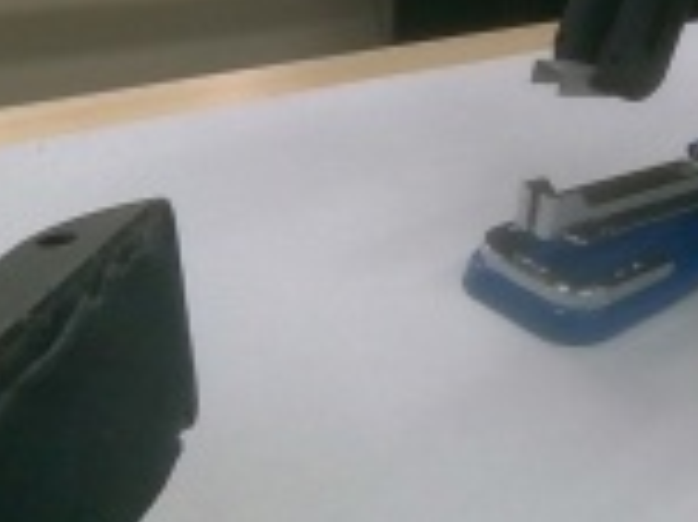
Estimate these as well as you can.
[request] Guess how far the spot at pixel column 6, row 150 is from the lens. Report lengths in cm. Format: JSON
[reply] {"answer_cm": 43.5}
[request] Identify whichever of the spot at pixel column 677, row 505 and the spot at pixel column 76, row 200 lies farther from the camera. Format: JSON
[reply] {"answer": "spot at pixel column 76, row 200"}
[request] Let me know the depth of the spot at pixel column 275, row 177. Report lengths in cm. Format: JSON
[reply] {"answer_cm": 41.7}
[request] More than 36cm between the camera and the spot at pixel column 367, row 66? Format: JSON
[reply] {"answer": true}
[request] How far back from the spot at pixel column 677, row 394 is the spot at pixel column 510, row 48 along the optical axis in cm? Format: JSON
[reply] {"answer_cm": 33.2}
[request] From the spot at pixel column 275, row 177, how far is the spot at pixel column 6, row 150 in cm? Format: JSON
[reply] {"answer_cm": 10.8}
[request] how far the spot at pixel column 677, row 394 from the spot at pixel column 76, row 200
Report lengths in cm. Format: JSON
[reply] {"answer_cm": 23.1}
